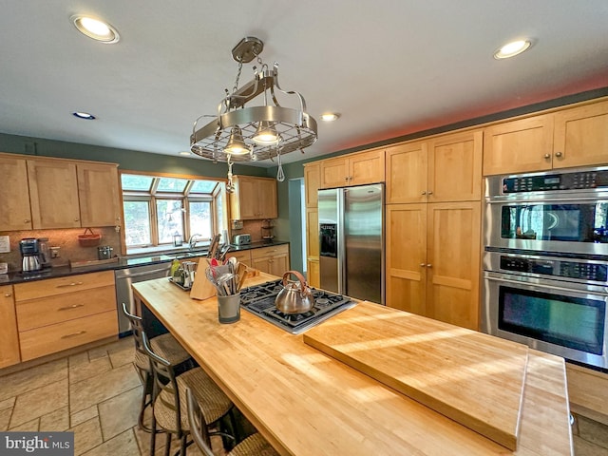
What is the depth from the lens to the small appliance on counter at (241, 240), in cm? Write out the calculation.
Opposite edges: (233, 240), (250, 238)
Physical span across the view ≈ 32.1 cm
Span in pixels = √((250 − 233)² + (240 − 238)²) = 17 px
Focal length ≈ 250 px
Depth = focal length × physical span ÷ span in pixels = 250 × 32.1 ÷ 17 = 472.1 cm
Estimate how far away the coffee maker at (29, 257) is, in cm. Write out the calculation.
Opposite edges: (28, 238), (32, 271)
Physical span across the view ≈ 37.5 cm
Span in pixels = √((32 − 28)² + (271 − 238)²) = 33 px
Depth = focal length × physical span ÷ span in pixels = 250 × 37.5 ÷ 33 = 284.1 cm
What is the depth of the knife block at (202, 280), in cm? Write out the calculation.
Opposite edges: (203, 257), (202, 300)
Physical span across the view ≈ 31.8 cm
Span in pixels = √((203 − 202)² + (300 − 257)²) = 43 px
Depth = focal length × physical span ÷ span in pixels = 250 × 31.8 ÷ 43 = 184.9 cm
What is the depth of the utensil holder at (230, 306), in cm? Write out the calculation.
Opposite edges: (229, 295), (229, 323)
Physical span across the view ≈ 16.3 cm
Span in pixels = 323 − 295 = 28 px
Depth = focal length × physical span ÷ span in pixels = 250 × 16.3 ÷ 28 = 145.5 cm
